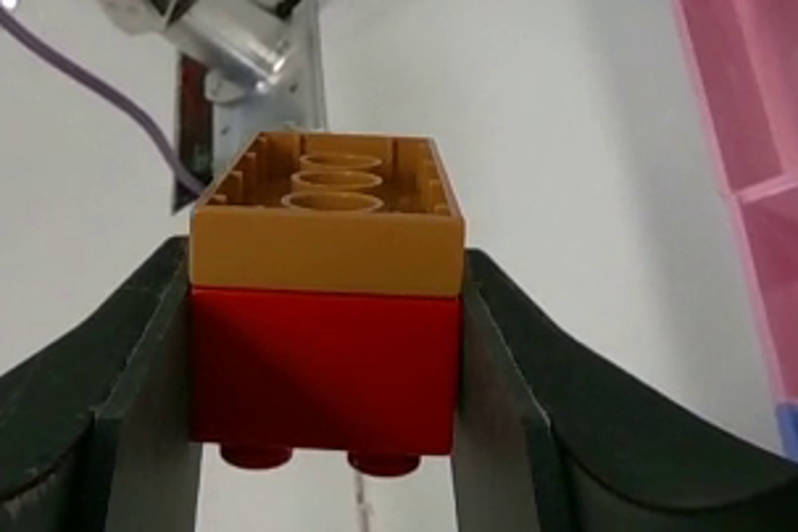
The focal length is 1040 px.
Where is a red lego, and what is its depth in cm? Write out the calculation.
Location: (354, 375)
Edges: (192, 376), (455, 388)
Apparent size = √((455 − 192)² + (388 − 376)²) = 263 px
Actual size ≈ 3.1 cm
Distance = focal length × actual size / apparent size = 1040 × 3.1 / 263 = 12.3 cm
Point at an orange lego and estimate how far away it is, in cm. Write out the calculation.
Location: (335, 214)
Edges: (195, 206), (460, 219)
Apparent size = √((460 − 195)² + (219 − 206)²) = 265 px
Actual size ≈ 3.1 cm
Distance = focal length × actual size / apparent size = 1040 × 3.1 / 265 = 12.2 cm
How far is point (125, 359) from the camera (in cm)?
10.0
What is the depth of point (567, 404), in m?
0.09
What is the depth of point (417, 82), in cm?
59.5
